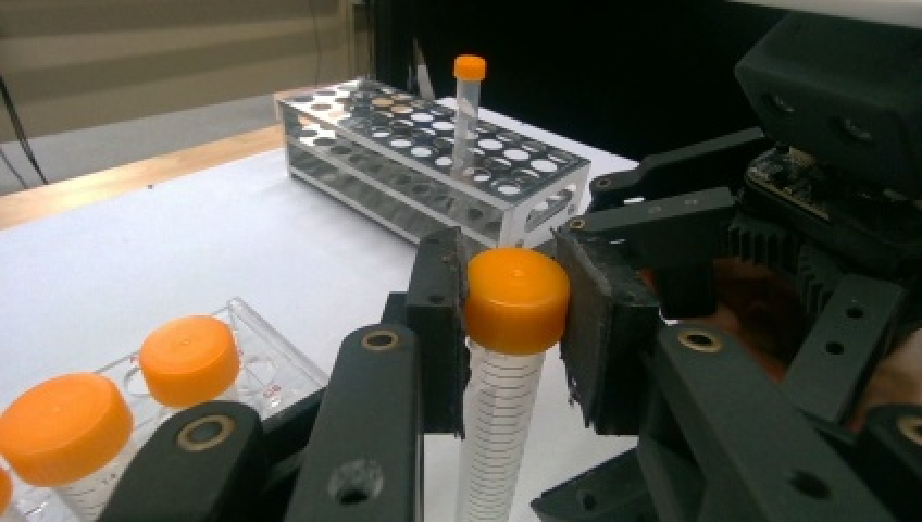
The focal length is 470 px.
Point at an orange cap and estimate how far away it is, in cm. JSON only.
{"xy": [66, 423], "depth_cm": 9.5}
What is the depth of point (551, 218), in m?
0.330
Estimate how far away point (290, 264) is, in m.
0.336
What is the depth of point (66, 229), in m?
0.347
